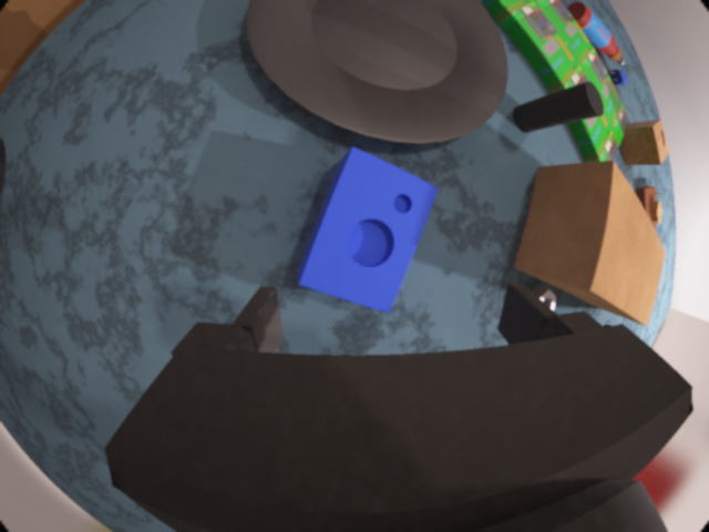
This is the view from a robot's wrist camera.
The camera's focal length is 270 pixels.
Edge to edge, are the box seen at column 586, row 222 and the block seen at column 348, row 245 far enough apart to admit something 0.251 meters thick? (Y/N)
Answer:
N
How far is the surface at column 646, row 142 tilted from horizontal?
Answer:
90 degrees
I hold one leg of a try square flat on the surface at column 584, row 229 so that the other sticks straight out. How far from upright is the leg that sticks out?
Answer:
90 degrees
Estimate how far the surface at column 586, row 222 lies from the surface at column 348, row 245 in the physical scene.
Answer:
0.180 meters
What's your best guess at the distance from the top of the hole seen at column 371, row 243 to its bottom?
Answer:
0.007 meters
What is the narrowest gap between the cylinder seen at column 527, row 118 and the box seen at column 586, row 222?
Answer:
0.034 meters
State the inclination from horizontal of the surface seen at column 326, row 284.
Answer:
0 degrees
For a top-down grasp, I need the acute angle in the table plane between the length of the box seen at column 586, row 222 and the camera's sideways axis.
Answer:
18 degrees
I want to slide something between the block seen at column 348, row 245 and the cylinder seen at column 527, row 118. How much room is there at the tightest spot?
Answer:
0.131 meters
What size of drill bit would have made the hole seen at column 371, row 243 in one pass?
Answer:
0.028 meters
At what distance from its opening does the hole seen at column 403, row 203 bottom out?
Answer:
0.005 meters
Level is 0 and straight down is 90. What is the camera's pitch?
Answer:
74 degrees
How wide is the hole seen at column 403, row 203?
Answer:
0.011 meters
